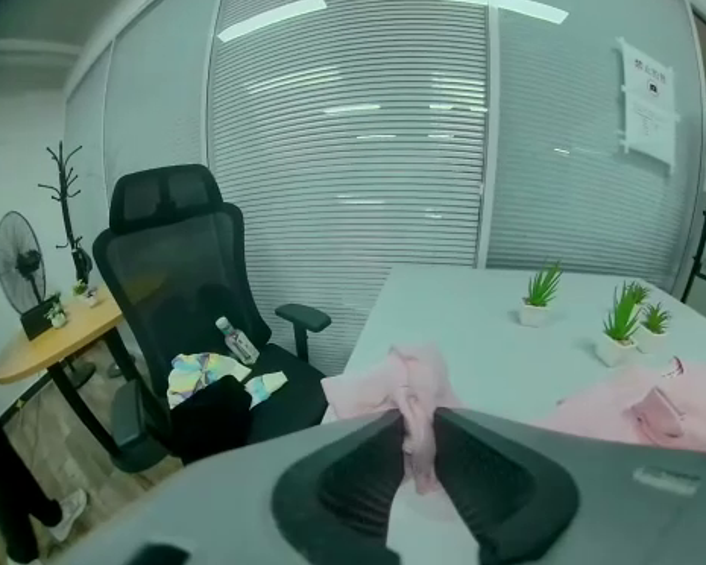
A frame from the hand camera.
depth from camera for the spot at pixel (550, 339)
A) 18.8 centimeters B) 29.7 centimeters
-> B
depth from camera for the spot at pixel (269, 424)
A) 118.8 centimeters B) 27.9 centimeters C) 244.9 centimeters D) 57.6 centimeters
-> D
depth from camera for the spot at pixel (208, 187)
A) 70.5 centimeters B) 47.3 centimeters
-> A
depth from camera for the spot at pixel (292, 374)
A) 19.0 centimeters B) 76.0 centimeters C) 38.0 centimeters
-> B
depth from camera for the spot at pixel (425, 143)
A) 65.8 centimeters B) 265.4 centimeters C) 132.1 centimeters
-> A
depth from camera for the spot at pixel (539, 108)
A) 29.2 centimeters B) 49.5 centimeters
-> B
